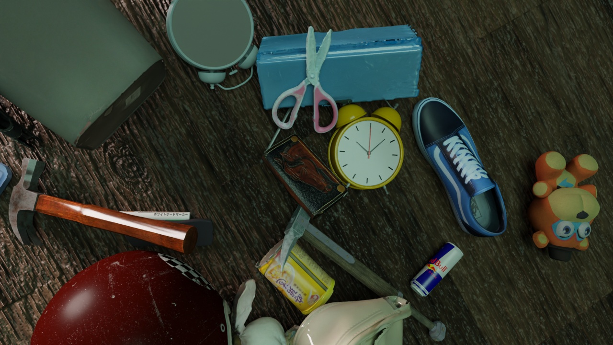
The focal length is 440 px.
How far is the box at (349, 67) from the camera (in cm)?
65.8
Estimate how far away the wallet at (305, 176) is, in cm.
65.0
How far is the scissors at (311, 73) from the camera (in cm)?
61.1
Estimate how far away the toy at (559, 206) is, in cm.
71.7
